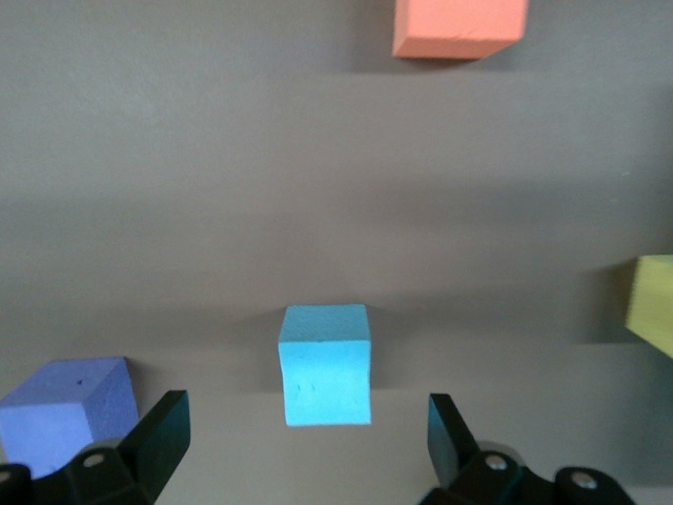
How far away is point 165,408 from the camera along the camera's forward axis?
133mm

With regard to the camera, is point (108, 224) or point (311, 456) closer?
point (108, 224)

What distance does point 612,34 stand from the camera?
0.259 meters

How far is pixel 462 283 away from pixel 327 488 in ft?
0.727

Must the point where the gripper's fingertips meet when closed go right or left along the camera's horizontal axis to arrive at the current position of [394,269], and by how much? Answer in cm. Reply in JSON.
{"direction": "right", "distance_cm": 5.2}

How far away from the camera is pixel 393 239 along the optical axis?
29.7 centimetres

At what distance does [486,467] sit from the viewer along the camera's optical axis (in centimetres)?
10.2

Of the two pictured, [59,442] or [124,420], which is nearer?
[59,442]

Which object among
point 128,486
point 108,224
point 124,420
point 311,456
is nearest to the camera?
point 128,486

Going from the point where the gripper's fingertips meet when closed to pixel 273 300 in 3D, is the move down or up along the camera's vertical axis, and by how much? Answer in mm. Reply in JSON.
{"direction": "up", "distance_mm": 25}

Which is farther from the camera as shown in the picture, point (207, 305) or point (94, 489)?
point (207, 305)

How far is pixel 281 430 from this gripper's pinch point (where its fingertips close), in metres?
0.206

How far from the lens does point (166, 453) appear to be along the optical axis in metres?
0.130

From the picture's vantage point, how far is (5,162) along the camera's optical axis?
28.0cm

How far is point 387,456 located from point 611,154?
0.969 ft

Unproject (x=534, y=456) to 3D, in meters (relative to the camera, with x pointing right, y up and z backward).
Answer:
(0.171, -0.177, -0.353)

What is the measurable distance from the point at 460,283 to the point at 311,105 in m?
0.167

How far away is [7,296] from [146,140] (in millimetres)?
167

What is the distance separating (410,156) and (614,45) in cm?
14.7

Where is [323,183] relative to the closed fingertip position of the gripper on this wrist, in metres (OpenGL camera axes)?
(0.000, 0.109, -0.122)

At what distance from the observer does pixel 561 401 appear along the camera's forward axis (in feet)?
1.107

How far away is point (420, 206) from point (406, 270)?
4.9 centimetres

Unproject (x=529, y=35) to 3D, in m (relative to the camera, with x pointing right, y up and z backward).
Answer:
(0.122, 0.140, -0.258)

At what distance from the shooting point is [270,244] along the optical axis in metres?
0.298

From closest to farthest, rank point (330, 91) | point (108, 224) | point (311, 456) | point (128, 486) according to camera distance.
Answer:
point (128, 486) → point (330, 91) → point (108, 224) → point (311, 456)

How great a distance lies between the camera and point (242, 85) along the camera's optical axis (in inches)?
10.49

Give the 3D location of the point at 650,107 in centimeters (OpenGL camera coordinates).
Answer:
(21.0, 9.9, -27.2)
